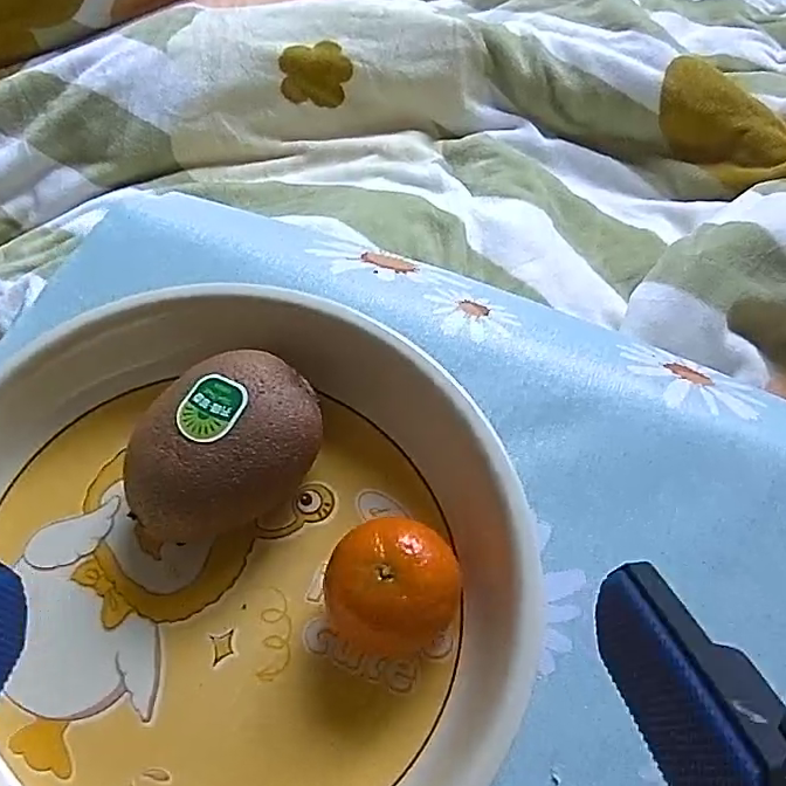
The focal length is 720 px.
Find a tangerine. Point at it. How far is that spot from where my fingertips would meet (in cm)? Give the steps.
Where the fingertips would meet: at (310, 571), depth ~ 12.9 cm
Tangerine: at (391, 578), depth ~ 17.5 cm
Forward = object depth - fingertip depth = 17.5 - 12.9 = 4.6 cm
Right of the fingertips ~ 2.1 cm
Down from the fingertips ~ 1.5 cm
Total distance = sqrt(forward**2 + right**2 + down**2) = sqrt(4.6**2 + 2.1**2 + 1.5**2) = 5.3 cm
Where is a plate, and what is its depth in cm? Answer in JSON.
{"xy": [188, 769], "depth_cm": 18.4}
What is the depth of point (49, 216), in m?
0.606
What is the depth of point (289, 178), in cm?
56.3
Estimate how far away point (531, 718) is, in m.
0.183
